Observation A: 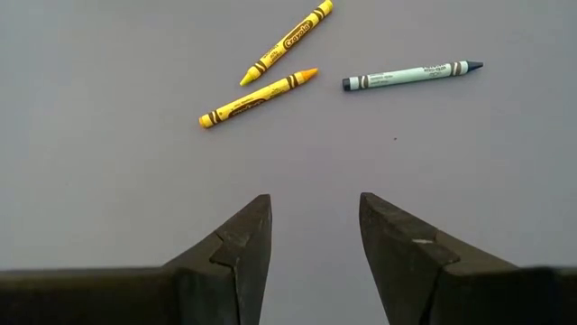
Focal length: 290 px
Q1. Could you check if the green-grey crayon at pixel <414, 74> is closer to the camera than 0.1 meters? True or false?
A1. false

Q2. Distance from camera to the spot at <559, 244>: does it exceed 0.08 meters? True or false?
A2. true

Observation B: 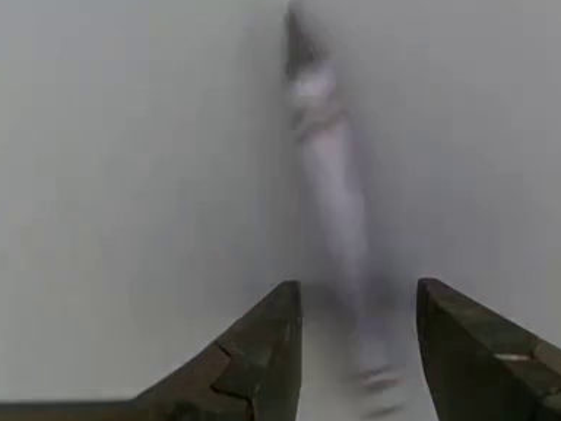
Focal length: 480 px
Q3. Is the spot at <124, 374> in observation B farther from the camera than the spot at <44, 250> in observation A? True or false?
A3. false

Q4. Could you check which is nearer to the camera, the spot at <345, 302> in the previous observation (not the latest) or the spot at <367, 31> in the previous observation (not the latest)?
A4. the spot at <345, 302> in the previous observation (not the latest)

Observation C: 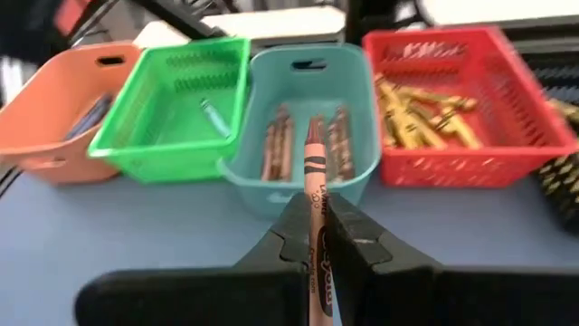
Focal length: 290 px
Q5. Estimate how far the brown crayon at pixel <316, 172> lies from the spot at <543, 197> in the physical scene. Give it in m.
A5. 0.205 meters

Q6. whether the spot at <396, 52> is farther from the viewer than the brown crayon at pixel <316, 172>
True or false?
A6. true

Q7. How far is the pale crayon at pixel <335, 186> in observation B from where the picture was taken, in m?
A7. 0.107 meters

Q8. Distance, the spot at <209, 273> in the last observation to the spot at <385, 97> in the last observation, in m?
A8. 0.274 meters

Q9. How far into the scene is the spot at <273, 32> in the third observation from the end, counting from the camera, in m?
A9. 0.226 meters

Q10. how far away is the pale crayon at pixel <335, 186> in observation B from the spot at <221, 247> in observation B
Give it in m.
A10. 0.030 meters

